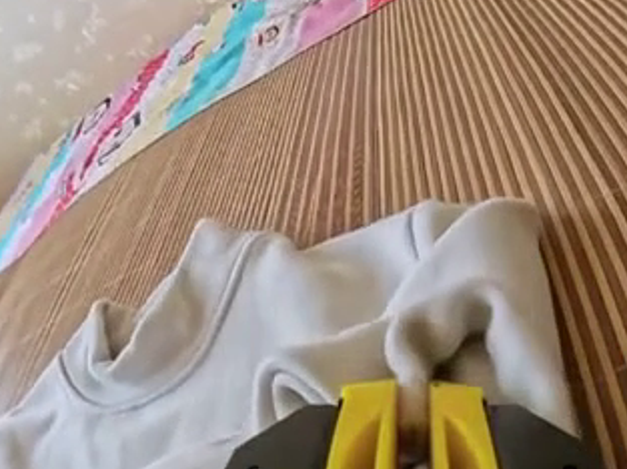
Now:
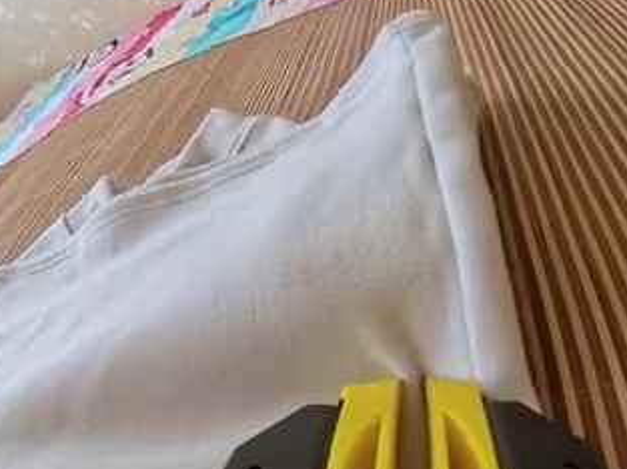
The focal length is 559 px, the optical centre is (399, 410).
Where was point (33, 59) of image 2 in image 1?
[27, 131]
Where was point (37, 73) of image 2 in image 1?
[35, 144]
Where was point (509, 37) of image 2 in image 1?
[579, 95]
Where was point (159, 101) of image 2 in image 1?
[143, 198]
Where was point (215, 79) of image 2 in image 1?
[201, 166]
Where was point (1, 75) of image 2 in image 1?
out of view
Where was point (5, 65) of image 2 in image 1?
out of view
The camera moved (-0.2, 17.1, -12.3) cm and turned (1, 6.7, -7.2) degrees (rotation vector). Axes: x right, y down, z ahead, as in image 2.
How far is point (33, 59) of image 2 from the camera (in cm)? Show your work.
Match in image 1: (27, 131)
Lens distortion: too large to triangulate
Estimated depth ≈ 156.0 cm
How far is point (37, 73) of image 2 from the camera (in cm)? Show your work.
Match in image 1: (35, 144)
Lens distortion: too large to triangulate
Estimated depth ≈ 160.8 cm
